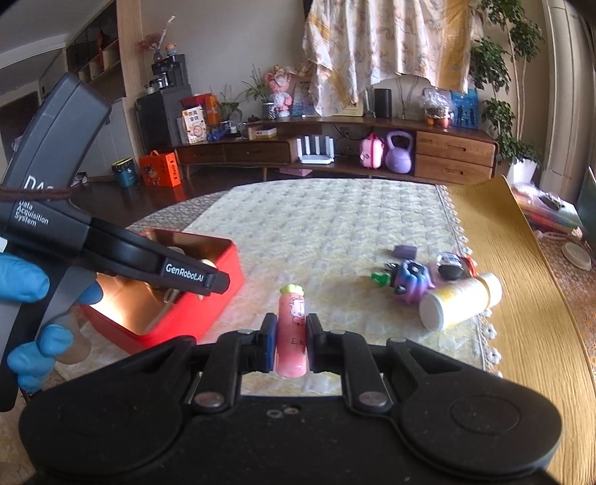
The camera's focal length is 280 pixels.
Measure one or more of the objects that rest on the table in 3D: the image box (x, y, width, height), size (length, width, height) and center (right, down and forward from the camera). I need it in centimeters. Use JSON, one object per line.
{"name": "white plastic bottle", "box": [419, 273, 84, 58], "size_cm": [11.1, 3.7, 4.5], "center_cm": [19.2, 7.2, 27.3]}

